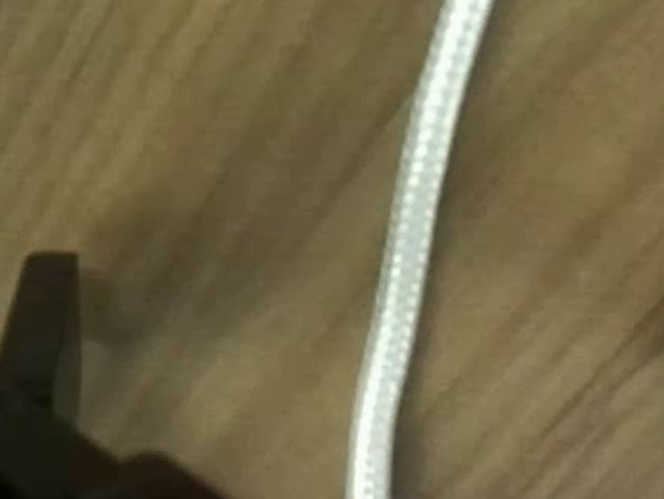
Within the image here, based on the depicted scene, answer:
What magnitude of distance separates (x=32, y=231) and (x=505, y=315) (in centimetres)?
7.0

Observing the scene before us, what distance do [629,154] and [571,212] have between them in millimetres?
11

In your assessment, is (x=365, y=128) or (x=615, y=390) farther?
(x=615, y=390)

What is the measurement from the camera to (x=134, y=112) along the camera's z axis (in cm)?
15.1

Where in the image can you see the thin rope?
(453,39)

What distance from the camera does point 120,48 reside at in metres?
0.15

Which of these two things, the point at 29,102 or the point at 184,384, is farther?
the point at 184,384

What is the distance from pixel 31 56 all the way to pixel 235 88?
0.03 meters

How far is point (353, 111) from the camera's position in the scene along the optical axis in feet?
0.51

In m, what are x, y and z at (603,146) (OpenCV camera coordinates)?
(0.037, -0.015, 0.161)

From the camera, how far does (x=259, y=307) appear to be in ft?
0.55

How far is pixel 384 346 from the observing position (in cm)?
16.9

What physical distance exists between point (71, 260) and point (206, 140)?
0.98 inches

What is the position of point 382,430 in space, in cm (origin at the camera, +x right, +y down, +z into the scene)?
(0.7, 2.7, 17.4)

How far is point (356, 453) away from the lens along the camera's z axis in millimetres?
176

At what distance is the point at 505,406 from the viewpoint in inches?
6.98

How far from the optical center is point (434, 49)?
0.15 m
